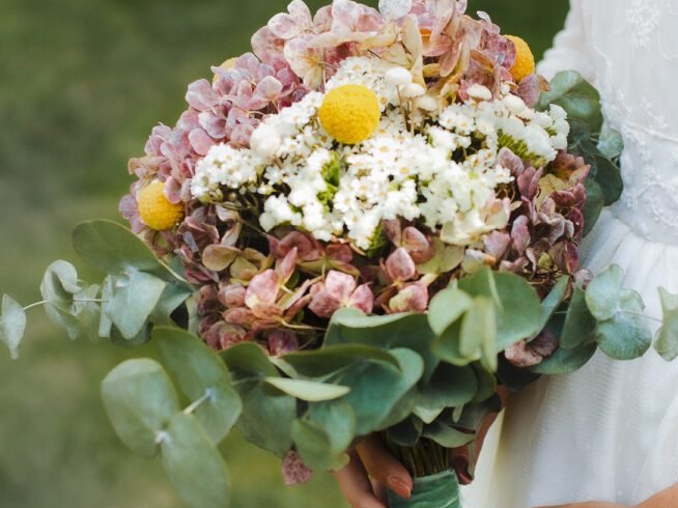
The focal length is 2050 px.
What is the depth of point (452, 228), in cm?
109.2
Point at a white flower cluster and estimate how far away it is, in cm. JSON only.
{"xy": [386, 164], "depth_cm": 109.7}
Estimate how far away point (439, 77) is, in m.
1.13
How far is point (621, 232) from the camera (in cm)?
124.3
